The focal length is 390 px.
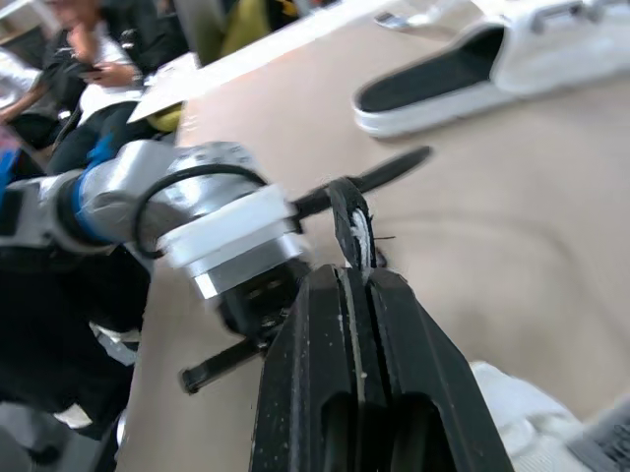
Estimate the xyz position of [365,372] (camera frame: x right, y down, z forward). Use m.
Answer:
(0.008, 0.021, 0.061)

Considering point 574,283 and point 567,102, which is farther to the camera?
point 567,102

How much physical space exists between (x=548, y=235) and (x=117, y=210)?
27.5 centimetres

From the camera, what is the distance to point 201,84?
0.67 m

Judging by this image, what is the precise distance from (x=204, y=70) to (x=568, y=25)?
60.9 centimetres

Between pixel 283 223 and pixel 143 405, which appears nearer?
pixel 283 223

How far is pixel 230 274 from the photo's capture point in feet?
0.51

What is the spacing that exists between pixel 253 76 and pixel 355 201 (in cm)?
56.7

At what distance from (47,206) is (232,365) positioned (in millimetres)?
197

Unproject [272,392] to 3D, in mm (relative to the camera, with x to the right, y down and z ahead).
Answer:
(-7, 25, 62)

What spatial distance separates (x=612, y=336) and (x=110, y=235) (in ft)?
1.00

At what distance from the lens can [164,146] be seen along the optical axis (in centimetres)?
27.3

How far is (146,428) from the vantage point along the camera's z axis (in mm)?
253

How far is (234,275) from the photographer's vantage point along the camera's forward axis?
15.7cm

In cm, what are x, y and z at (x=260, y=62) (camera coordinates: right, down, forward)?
(-9.2, -29.2, 63.2)

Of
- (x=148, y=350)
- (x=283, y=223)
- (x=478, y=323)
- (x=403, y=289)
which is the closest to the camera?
(x=403, y=289)

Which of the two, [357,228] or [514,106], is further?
[514,106]

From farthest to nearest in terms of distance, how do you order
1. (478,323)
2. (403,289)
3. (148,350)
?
1. (148,350)
2. (478,323)
3. (403,289)

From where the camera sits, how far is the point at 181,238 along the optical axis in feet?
0.50

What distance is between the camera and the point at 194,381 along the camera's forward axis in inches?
8.07

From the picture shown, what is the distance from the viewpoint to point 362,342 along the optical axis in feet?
0.22

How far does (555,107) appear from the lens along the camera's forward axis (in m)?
0.30

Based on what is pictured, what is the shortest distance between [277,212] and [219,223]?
0.02 meters
